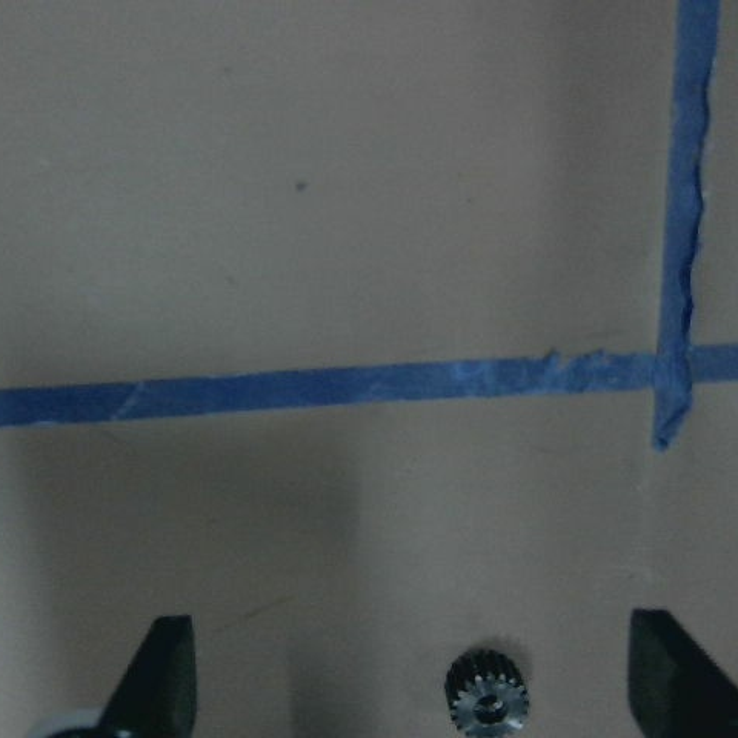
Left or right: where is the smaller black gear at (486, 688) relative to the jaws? Right, that's it.
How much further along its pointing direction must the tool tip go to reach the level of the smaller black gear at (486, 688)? 0.029 meters forward.
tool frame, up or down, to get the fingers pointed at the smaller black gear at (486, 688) Shift down.
